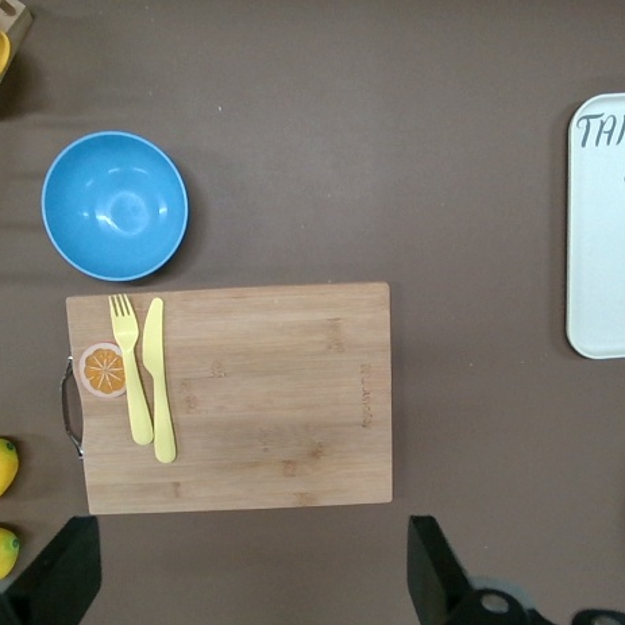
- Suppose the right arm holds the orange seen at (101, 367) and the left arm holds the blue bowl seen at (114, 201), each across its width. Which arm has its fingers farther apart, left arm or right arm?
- left arm
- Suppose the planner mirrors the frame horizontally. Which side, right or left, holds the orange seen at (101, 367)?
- right
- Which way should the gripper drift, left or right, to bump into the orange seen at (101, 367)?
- left
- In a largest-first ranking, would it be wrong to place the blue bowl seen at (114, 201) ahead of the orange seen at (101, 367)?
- no
